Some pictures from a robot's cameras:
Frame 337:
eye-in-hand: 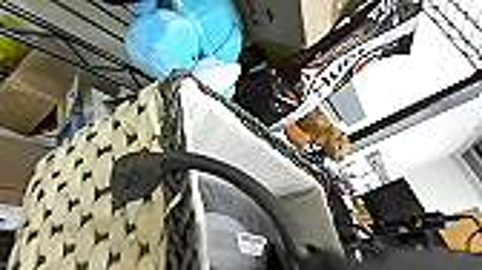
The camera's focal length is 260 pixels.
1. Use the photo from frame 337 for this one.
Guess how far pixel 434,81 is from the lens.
1.310 m
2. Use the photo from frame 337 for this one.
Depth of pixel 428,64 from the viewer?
1.159 m
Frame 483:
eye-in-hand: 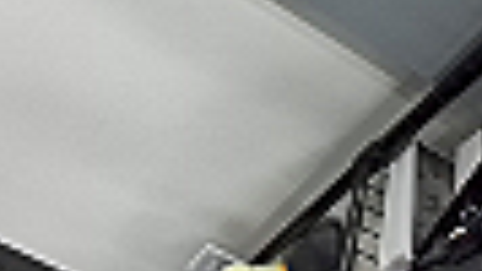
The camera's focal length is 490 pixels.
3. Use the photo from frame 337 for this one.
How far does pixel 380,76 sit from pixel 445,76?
0.449 m
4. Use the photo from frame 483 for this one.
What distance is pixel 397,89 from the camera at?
0.583 m
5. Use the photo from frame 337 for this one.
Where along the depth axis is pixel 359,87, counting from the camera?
1.177 m
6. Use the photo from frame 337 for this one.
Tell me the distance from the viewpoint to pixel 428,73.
1.223 m
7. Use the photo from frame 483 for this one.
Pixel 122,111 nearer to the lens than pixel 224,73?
No
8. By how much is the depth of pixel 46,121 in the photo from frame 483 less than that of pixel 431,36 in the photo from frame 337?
0.155 m
